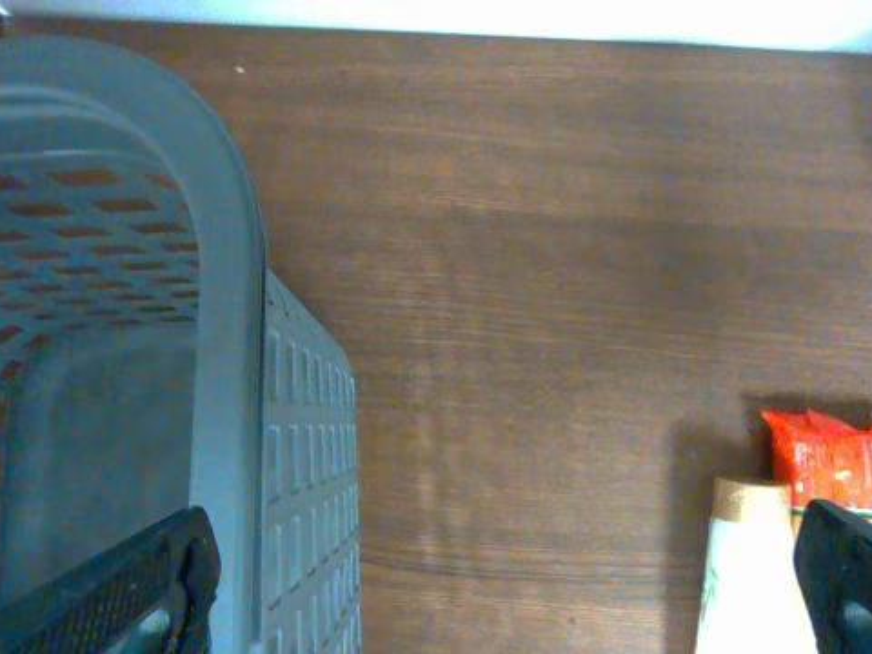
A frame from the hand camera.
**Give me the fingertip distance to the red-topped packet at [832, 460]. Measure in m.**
0.359 m from the fingertips.

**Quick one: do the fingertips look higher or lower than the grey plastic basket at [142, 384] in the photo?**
The fingertips are lower in the photo.

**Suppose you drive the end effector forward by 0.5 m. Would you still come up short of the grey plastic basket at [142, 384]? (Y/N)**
N

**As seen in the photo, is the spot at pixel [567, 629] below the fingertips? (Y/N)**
Y.

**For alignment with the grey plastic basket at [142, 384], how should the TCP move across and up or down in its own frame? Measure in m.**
In the end effector's frame, pointing the fingers straight at the grey plastic basket at [142, 384] calls for a shift of 0.271 m to the left and 0.154 m down.

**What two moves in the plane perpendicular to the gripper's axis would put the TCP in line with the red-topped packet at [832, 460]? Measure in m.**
To center the red-topped packet at [832, 460] on the tool axis, the gripper moves 0.210 m to the right and 0.173 m down.

